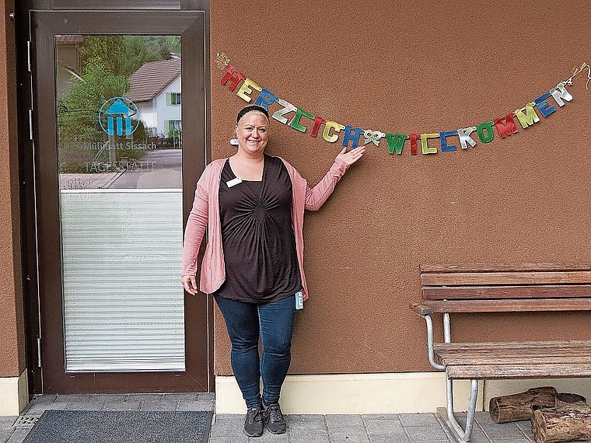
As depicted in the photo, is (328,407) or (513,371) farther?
(328,407)

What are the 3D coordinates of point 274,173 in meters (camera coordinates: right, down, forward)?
(-0.11, -0.25, 3.67)

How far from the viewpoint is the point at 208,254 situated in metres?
3.67

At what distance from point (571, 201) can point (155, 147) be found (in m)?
2.39

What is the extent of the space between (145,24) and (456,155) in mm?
1911

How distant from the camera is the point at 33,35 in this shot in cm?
405

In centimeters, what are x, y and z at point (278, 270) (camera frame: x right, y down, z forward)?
(-9, 25, 365)

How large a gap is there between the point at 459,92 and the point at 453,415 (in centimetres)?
174

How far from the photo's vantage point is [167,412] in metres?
4.07

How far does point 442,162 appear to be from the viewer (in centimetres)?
393

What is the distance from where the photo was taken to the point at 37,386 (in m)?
4.29

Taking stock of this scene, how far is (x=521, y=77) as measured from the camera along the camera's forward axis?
3.89 m

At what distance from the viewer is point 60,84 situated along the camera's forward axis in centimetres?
413

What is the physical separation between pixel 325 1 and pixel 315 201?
1.07m

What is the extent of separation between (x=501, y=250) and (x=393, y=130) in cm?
90

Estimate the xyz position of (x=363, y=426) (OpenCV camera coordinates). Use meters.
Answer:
(0.37, 1.12, 3.89)

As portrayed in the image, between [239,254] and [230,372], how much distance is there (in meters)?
0.78

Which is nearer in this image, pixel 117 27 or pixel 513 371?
pixel 513 371

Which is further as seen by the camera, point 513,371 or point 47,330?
point 47,330

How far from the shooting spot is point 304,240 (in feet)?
12.9

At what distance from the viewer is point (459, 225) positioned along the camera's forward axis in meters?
3.97
